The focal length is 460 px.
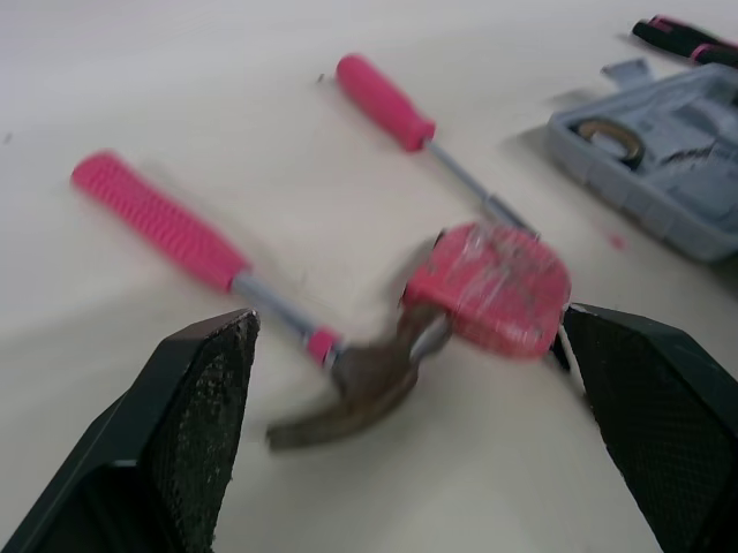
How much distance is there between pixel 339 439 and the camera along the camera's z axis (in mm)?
131

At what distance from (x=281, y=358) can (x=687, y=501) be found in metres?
0.113

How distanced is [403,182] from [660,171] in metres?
0.143

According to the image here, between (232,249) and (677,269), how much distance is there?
0.195 m

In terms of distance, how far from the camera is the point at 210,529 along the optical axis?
72 mm

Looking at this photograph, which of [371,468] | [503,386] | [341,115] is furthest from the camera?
[341,115]

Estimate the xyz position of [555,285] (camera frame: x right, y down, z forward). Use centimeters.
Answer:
(6.9, 0.3, 17.0)

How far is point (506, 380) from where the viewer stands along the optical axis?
157 millimetres

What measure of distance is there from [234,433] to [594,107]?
0.277 m

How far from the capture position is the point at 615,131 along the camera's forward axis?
25.5 centimetres

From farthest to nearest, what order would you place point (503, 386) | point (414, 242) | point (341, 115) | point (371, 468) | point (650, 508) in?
point (341, 115), point (414, 242), point (503, 386), point (371, 468), point (650, 508)

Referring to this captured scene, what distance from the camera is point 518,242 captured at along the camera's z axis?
182 millimetres

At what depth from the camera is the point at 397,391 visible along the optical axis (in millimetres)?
139

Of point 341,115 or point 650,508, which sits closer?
point 650,508

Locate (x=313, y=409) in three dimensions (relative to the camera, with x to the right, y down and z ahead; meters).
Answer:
(-0.018, 0.041, 0.140)

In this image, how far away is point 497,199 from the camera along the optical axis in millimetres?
214

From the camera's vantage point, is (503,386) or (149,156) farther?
(149,156)

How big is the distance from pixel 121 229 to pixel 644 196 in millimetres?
233

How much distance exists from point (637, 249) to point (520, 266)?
0.078 meters

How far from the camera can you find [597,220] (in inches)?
8.63

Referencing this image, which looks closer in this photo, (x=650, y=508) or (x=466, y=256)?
(x=650, y=508)

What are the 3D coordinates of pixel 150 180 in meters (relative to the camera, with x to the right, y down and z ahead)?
(-0.096, -0.042, 0.195)

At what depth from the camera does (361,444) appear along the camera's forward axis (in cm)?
13.4
